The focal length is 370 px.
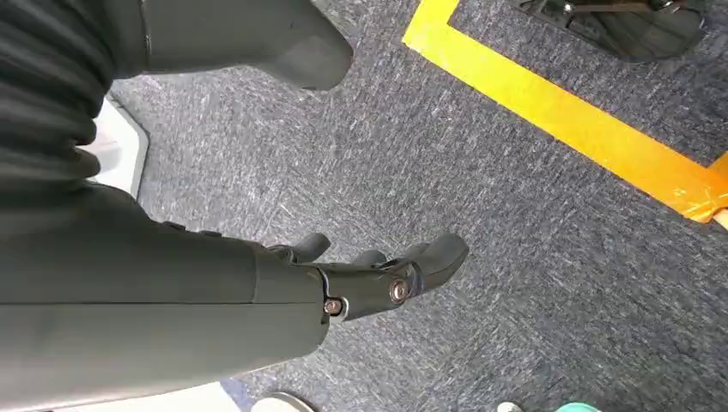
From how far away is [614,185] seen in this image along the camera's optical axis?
491 mm

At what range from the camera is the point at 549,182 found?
533mm

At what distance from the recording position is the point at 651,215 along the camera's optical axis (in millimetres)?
476

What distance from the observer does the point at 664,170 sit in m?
0.46

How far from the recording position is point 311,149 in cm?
76.7

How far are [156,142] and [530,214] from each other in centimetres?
103.0

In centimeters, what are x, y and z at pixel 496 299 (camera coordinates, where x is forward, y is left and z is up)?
(61.0, -21.7, -14.9)

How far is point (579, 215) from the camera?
20.51 inches

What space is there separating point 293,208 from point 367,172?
21.7 cm

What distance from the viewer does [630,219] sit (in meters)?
0.49

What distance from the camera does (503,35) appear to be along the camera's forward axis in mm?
529

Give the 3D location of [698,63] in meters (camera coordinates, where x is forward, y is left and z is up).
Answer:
(0.424, -0.384, 0.168)

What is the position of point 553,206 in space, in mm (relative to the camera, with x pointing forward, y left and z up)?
(537, -274, 3)

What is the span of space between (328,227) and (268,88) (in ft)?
1.08

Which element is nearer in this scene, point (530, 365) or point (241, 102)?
point (530, 365)

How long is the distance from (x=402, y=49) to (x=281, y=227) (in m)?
0.47

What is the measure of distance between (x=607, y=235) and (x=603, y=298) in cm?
9.2

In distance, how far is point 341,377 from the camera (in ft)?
2.72

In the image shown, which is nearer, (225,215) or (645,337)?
(645,337)

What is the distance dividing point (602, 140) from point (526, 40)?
6.73 inches

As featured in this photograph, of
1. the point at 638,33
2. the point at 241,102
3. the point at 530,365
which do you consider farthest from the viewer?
the point at 241,102

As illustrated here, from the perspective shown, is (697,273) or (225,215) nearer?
(697,273)

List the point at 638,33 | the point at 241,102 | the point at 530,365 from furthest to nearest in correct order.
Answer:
the point at 241,102 → the point at 530,365 → the point at 638,33
